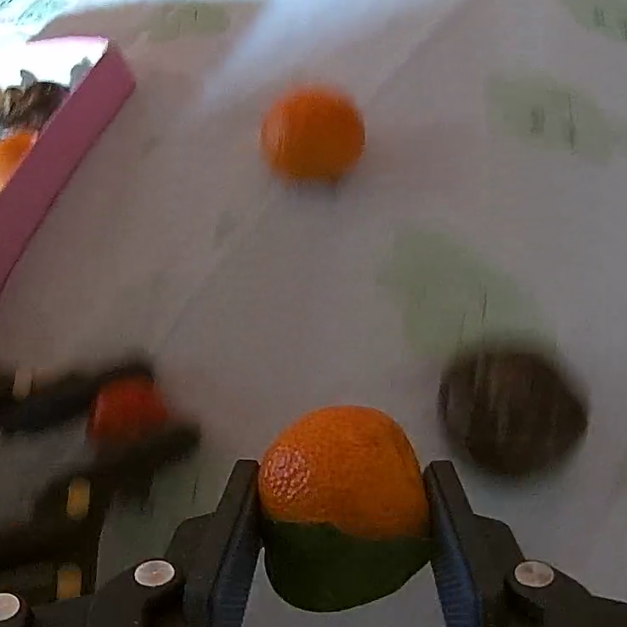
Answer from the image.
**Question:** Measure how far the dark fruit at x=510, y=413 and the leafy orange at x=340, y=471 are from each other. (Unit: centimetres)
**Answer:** 6.4

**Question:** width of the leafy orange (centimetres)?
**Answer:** 3.3

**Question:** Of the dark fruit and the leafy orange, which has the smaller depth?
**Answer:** leafy orange

